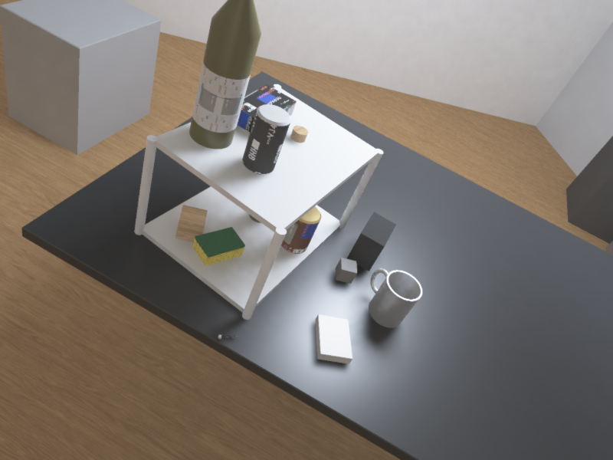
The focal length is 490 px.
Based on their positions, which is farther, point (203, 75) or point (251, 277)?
point (251, 277)

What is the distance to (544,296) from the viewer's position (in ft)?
4.669

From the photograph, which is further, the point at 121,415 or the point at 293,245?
the point at 121,415

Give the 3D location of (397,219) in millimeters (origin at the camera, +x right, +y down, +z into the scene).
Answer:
(268, -31, 1457)

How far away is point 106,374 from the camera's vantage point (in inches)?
66.40

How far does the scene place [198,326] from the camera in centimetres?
98.0

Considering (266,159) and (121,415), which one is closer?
(266,159)

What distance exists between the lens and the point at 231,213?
1.226 meters

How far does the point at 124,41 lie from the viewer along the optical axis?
2287 millimetres

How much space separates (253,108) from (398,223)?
59.6cm

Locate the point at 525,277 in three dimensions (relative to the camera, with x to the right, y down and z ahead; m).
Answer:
(0.647, 0.139, 1.460)

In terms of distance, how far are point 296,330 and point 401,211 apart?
606mm

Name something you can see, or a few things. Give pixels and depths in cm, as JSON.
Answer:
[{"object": "mug", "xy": [389, 302], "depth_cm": 109.5}, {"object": "box", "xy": [372, 241], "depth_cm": 120.2}, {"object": "block", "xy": [191, 223], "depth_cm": 107.8}, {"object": "sponge", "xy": [218, 246], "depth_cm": 108.3}]

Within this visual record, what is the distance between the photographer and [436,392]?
1.054 metres

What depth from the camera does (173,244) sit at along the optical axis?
3.588 feet

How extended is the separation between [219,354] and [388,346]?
95.8 centimetres

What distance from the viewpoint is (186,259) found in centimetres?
107.5

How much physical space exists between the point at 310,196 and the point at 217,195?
0.372 m
